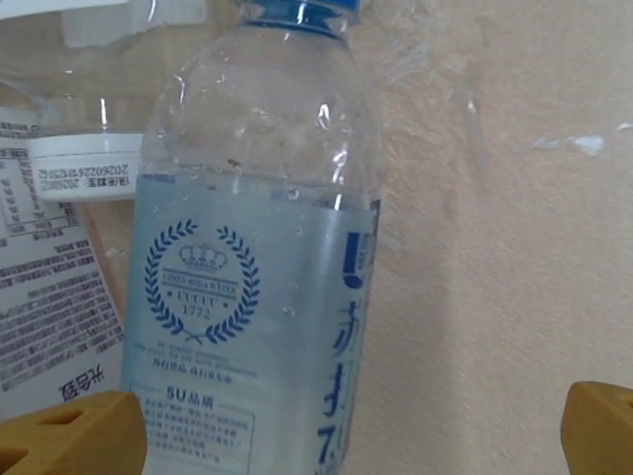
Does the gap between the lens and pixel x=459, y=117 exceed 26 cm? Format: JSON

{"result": false}

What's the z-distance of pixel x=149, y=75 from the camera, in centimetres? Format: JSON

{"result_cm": 16.9}

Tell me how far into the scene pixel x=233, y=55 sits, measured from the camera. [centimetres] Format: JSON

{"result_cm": 12.4}

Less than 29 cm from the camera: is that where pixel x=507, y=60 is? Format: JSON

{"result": true}

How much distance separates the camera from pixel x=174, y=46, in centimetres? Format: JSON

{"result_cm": 17.1}

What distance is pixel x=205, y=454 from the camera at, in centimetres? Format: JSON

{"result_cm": 12.6}

